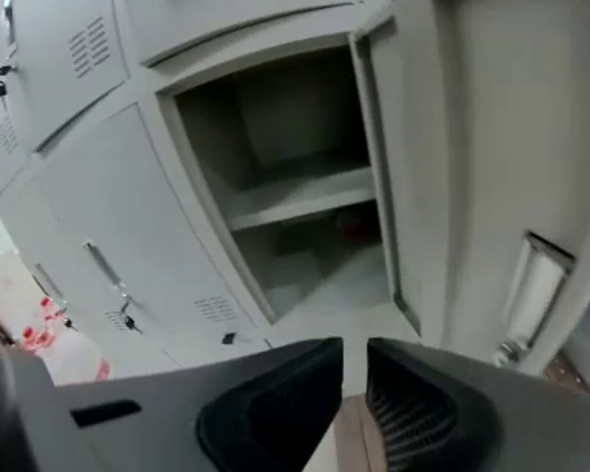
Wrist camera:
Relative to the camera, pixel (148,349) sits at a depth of 533 millimetres.
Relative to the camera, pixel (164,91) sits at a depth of 259 millimetres.
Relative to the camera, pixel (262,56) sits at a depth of 238 millimetres.
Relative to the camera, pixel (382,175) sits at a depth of 280 millimetres.
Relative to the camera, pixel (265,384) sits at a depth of 67 millimetres.
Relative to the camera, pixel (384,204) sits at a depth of 299 millimetres.
